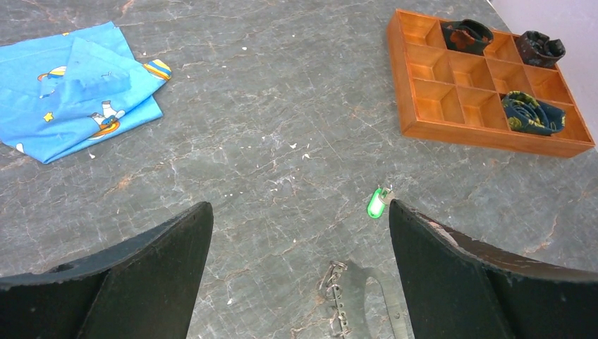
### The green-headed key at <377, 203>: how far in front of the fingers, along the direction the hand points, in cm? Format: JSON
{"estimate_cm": 16.3}

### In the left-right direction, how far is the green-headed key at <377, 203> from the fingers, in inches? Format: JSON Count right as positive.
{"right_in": 4.3}

